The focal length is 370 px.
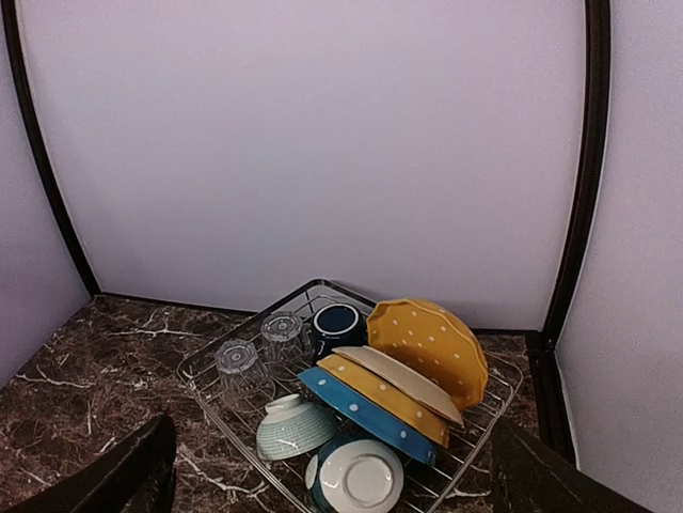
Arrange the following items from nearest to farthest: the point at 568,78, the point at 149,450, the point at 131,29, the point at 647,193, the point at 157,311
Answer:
1. the point at 149,450
2. the point at 647,193
3. the point at 568,78
4. the point at 131,29
5. the point at 157,311

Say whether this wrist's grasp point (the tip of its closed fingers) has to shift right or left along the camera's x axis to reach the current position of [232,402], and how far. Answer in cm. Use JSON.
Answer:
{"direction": "left", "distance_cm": 15.5}

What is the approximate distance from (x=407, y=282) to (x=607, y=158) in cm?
41.3

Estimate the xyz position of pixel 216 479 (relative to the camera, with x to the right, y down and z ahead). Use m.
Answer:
(-0.166, 0.319, 0.443)

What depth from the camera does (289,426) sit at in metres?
0.395

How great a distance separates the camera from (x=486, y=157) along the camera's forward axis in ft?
1.692

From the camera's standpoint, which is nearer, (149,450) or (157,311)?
(149,450)

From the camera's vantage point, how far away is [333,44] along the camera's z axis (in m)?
0.483

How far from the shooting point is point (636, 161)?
334mm

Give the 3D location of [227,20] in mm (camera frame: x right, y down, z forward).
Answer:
(-168, -383, 493)

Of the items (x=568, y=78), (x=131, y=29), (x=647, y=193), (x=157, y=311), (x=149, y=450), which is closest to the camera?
(x=149, y=450)

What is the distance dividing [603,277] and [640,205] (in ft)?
0.483

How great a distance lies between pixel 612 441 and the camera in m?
0.333

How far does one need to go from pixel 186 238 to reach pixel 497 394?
0.682 metres

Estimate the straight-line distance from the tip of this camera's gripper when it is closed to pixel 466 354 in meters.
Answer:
0.375

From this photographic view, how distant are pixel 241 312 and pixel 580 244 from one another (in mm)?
685

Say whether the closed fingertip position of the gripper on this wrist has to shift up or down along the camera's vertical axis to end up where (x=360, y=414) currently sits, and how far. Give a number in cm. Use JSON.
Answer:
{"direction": "down", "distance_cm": 9.7}

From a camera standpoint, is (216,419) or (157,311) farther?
(157,311)

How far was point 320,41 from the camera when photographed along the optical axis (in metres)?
0.484

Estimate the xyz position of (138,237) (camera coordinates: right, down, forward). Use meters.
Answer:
(-0.465, -0.047, 0.798)

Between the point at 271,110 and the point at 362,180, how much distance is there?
189 mm

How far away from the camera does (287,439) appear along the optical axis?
15.17 inches

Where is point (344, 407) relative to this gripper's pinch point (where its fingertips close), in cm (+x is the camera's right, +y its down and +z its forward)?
(1.2, 9.2, 23.8)

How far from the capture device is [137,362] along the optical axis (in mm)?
665

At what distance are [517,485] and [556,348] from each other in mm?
679

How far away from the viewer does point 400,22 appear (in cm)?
44.4

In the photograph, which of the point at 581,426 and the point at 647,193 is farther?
the point at 581,426
